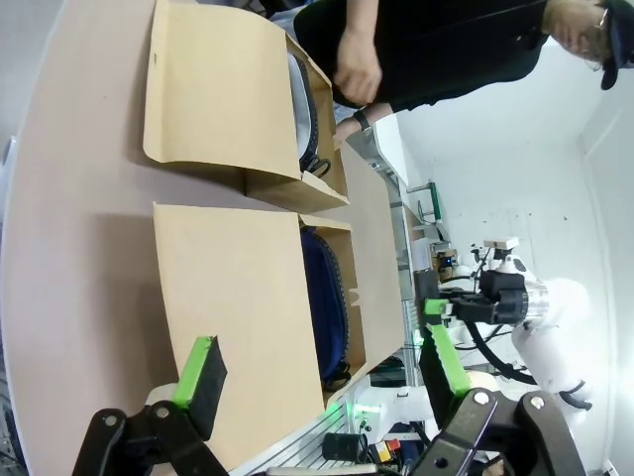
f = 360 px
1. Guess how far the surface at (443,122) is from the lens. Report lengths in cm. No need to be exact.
314 cm
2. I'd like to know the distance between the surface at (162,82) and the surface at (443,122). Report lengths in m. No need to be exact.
3.27 m
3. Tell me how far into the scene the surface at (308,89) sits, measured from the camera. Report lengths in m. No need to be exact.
0.51 m
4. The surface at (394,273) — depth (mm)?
1177 mm
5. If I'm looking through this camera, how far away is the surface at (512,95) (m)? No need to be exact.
2.72 m
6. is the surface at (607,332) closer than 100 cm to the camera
no
